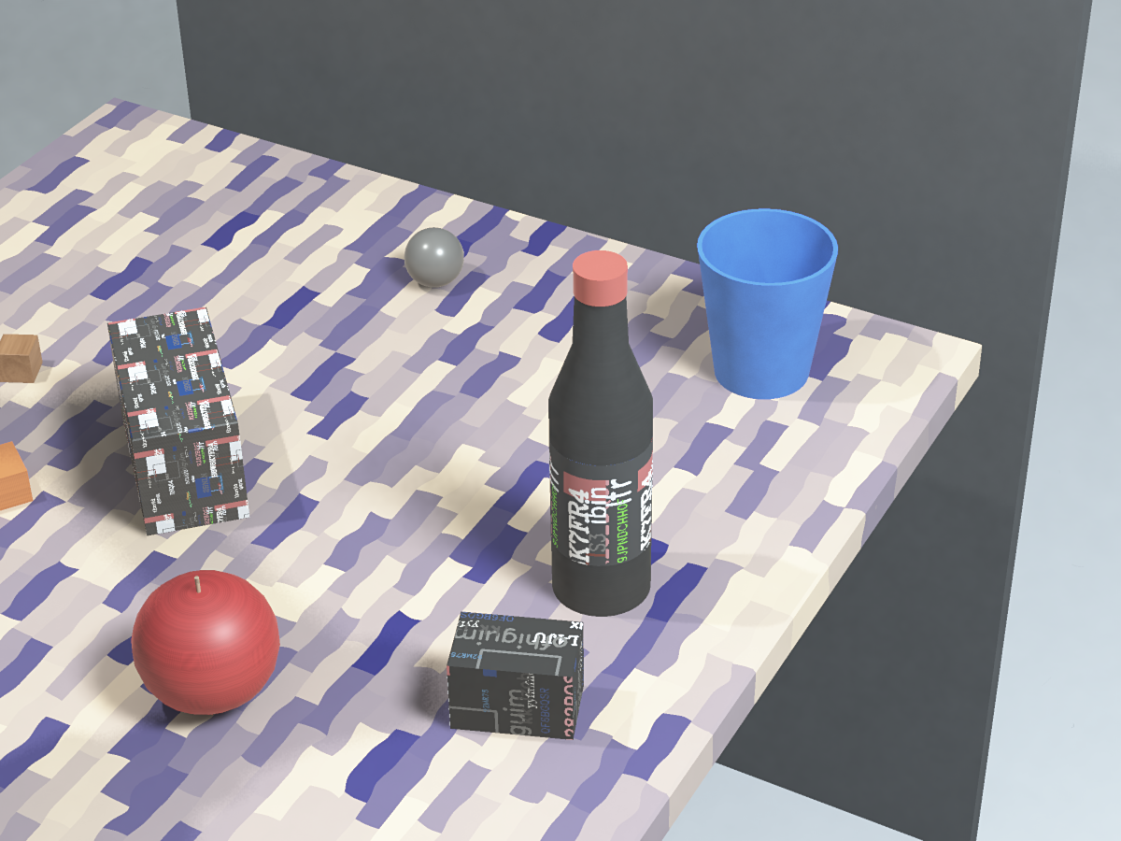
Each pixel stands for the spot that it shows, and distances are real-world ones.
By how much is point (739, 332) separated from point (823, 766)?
67.8 centimetres

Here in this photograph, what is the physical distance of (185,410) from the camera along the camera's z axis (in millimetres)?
1429

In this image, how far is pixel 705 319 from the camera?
163.3 centimetres

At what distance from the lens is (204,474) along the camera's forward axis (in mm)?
1436

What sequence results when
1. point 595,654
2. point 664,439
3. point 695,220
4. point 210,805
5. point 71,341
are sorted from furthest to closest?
1. point 695,220
2. point 71,341
3. point 664,439
4. point 595,654
5. point 210,805

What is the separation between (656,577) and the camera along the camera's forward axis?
1.415m

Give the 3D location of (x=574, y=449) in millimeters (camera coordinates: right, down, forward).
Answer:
(8, 17, 1316)

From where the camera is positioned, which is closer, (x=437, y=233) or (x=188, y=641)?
(x=188, y=641)

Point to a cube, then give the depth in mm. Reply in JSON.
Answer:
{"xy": [20, 358], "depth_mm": 1570}

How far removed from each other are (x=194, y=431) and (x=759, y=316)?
0.369 m

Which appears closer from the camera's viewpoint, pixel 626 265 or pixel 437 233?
pixel 626 265

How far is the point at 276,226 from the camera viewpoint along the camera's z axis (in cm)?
173.6

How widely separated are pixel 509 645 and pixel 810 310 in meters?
0.350

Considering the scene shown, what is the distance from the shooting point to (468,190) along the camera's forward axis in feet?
6.258

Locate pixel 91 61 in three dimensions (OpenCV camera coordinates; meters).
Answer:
(-0.652, -0.499, 3.231)

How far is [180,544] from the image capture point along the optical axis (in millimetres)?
1446

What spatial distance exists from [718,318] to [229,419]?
1.083 ft

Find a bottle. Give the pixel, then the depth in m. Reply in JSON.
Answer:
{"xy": [601, 451], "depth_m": 1.312}

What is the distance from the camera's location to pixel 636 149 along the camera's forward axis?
5.900 ft
